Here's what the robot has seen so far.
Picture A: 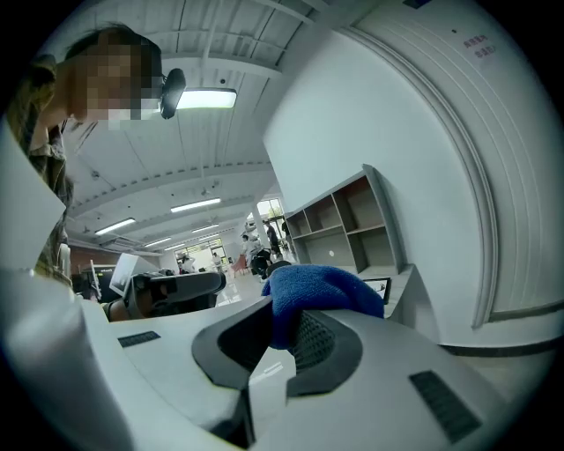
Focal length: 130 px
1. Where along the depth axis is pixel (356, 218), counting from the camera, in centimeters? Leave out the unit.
83.5
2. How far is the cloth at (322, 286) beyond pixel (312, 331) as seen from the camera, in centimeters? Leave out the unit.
2.2
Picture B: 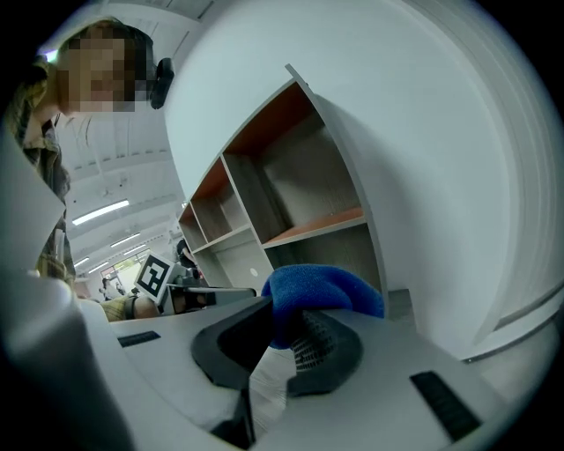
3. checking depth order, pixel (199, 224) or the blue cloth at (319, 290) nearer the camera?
blue cloth at (319, 290)
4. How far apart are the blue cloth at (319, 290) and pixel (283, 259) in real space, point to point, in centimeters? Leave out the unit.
30.2
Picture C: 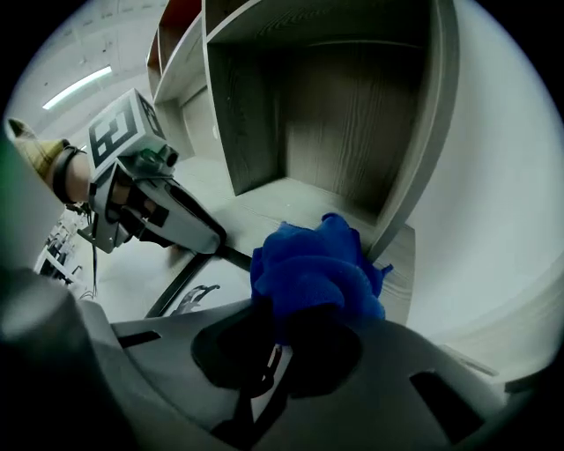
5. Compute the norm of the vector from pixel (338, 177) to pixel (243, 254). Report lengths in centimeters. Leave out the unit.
21.0
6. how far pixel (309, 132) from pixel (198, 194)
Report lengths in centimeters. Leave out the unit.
26.9
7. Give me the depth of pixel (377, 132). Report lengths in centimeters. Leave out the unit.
14.6
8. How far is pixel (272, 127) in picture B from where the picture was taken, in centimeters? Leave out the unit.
29.2
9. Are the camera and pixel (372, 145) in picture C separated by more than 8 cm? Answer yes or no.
Yes.
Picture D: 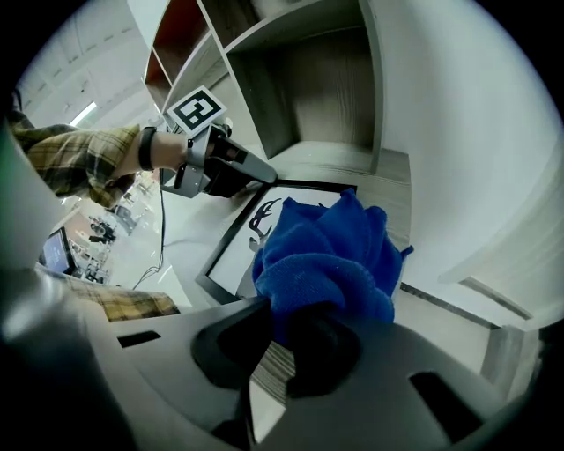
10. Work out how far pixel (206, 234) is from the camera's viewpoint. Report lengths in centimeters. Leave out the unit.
22.0
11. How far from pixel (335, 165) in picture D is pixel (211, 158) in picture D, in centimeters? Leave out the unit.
21.7
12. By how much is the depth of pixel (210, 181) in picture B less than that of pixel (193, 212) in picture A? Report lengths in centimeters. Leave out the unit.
302.6
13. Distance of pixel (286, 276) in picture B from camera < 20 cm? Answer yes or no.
Yes.
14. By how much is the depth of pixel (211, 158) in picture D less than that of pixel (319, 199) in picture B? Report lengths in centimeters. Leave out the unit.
18.8
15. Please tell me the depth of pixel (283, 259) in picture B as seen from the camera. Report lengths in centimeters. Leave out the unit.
38.3
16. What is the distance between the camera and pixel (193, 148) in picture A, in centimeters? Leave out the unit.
172.2
